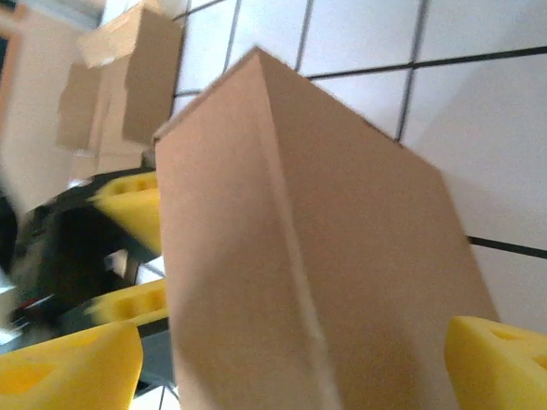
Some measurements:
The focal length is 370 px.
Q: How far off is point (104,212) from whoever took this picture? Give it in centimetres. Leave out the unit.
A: 19.7
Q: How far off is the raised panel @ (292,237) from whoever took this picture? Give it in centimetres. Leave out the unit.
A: 8.0
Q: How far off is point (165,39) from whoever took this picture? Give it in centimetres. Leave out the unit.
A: 41.3
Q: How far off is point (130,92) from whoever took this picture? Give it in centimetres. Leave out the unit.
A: 39.0
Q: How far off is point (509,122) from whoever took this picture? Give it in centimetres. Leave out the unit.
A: 18.4
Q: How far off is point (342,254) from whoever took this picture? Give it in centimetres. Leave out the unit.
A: 9.0
